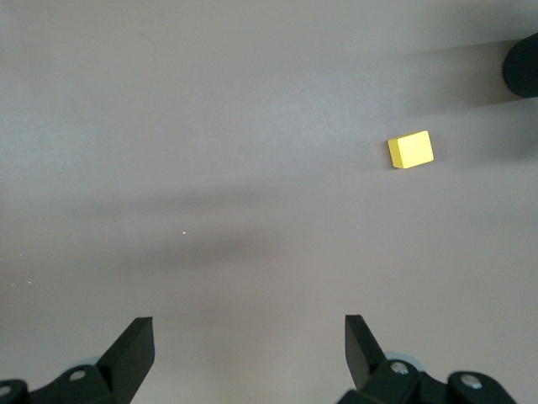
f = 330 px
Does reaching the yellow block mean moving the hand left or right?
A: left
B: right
B

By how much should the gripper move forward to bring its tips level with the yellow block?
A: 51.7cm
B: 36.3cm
B

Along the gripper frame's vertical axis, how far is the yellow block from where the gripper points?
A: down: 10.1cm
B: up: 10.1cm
B

